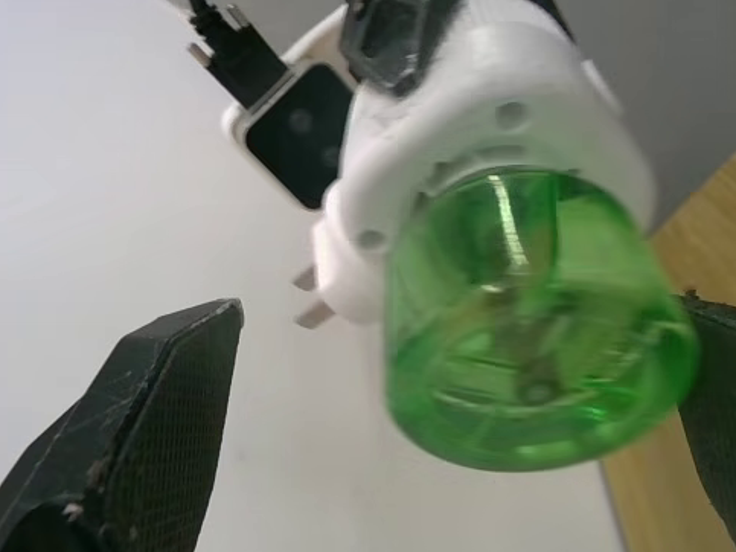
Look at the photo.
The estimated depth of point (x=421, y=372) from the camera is 9 cm.
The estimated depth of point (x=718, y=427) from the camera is 8 cm.
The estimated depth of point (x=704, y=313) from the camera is 8 cm.
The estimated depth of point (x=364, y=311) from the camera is 13 cm.
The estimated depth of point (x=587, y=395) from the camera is 9 cm.
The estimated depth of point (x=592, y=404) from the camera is 9 cm.
